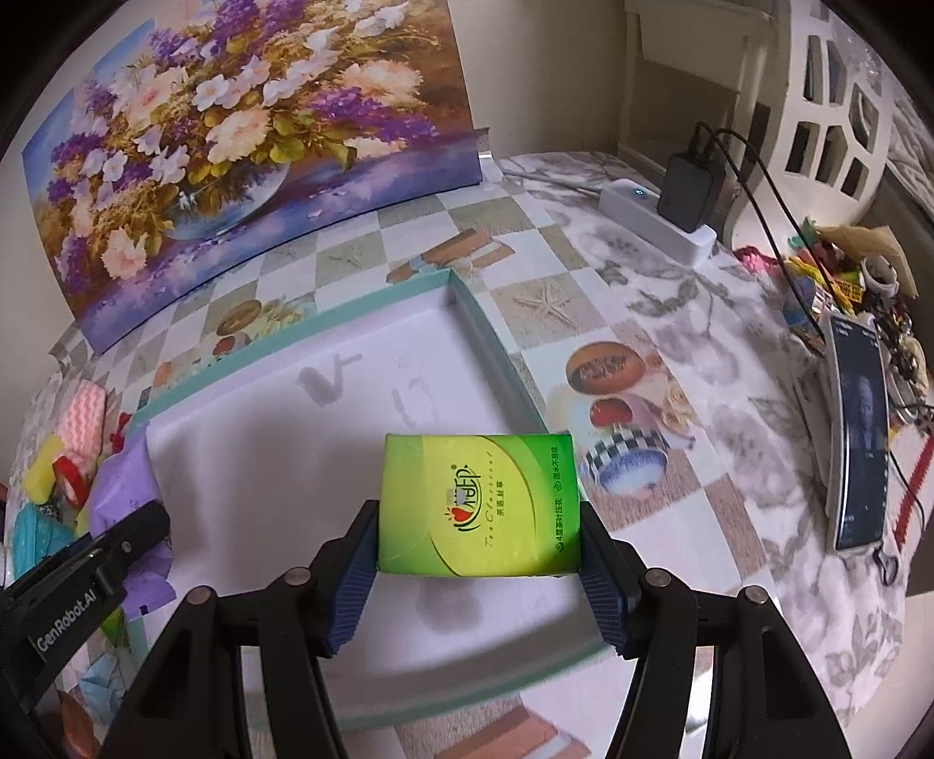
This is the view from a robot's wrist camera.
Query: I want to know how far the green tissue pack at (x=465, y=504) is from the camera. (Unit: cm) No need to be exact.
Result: 10
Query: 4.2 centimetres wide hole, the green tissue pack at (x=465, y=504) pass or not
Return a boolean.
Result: False
